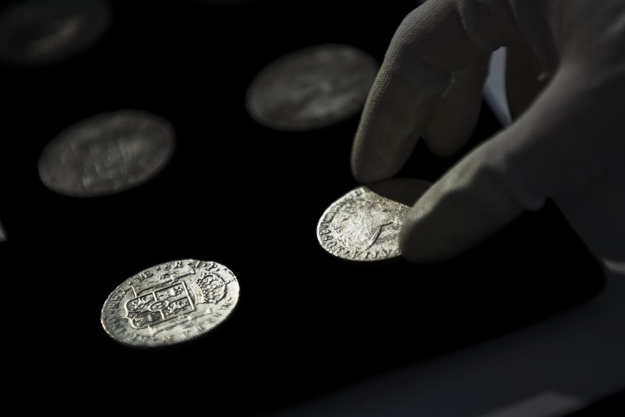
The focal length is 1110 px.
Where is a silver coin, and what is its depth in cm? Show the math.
Location: (170, 303)
Edges: (103, 323), (238, 283)
Apparent span = √((238 − 103)² + (323 − 283)²) = 141 px
True span ≈ 3.8 cm
Depth = focal length × true span ÷ apparent span = 1110 × 3.8 ÷ 141 = 29.9 cm
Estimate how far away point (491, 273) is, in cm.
29.1
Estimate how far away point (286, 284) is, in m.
0.30
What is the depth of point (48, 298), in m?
0.32
